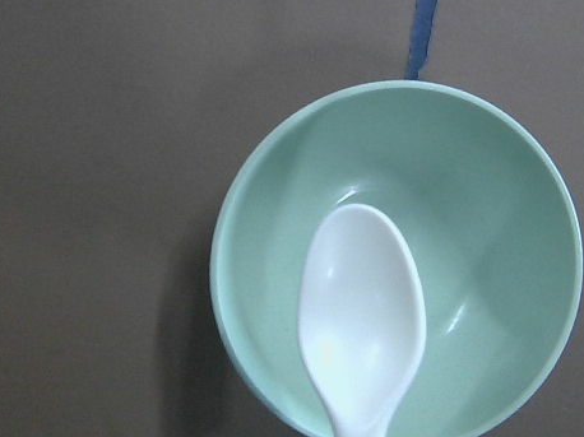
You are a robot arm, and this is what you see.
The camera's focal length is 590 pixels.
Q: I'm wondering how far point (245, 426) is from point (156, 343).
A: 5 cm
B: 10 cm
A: A
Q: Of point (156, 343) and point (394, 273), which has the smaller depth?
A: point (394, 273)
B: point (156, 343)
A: A
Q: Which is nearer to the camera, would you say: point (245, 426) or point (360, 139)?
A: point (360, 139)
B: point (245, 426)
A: A
